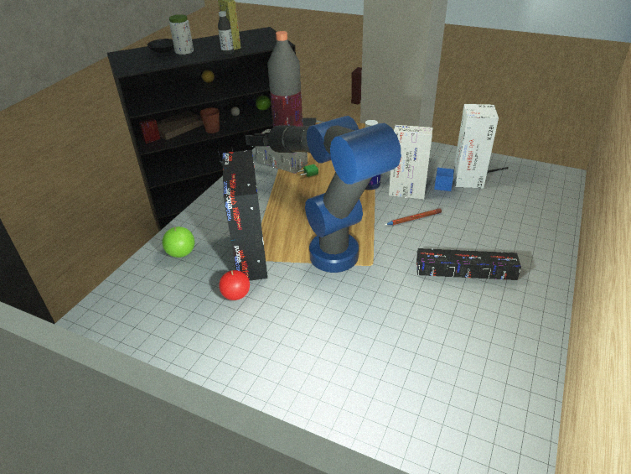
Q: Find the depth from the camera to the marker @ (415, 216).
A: Maybe 118.8 centimetres.
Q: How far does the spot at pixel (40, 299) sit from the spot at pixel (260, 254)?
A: Somewhere around 136.5 centimetres.
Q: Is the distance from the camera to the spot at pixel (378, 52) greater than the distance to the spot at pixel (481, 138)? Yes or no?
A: yes
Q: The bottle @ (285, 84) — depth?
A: That's 137.4 centimetres.
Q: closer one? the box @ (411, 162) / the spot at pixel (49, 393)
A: The spot at pixel (49, 393) is nearer.
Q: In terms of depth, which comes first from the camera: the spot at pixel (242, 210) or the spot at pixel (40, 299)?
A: The spot at pixel (242, 210) is closer.
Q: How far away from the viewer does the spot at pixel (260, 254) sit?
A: Depth: 100.6 centimetres.
